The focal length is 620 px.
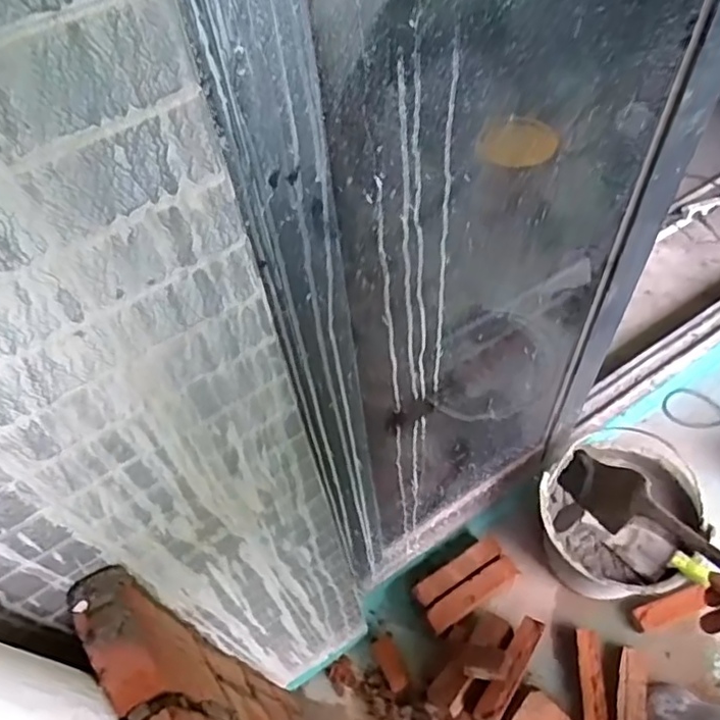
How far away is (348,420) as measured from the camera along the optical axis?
769mm

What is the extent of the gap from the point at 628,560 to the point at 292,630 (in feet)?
2.241

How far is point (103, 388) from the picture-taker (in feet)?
1.329

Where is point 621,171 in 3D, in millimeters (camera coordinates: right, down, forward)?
(321, -229, 770)

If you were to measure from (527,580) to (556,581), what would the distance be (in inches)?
2.43

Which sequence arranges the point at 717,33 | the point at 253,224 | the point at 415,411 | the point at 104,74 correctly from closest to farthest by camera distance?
the point at 104,74
the point at 253,224
the point at 717,33
the point at 415,411

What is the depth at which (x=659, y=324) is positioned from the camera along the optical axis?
1775mm

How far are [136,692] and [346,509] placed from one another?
503mm

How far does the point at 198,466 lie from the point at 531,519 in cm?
109.2

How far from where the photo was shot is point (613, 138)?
0.717 metres

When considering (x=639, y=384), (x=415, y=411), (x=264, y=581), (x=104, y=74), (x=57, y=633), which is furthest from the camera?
(x=639, y=384)

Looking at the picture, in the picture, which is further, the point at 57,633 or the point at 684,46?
the point at 684,46

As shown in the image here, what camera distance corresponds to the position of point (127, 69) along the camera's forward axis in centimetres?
28.6

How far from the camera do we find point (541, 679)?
128.5cm

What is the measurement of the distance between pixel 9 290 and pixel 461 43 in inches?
14.66

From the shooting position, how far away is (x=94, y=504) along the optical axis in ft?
1.586

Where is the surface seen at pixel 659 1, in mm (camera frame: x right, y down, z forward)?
(281, -335, 595)

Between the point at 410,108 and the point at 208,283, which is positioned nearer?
the point at 208,283

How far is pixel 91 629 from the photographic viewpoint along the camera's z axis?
518 millimetres

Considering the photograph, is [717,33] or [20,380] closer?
[20,380]

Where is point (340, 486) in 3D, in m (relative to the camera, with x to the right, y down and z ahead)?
(-0.029, 0.188, 0.904)

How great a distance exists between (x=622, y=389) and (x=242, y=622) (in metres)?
1.157

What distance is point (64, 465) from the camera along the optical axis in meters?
0.435
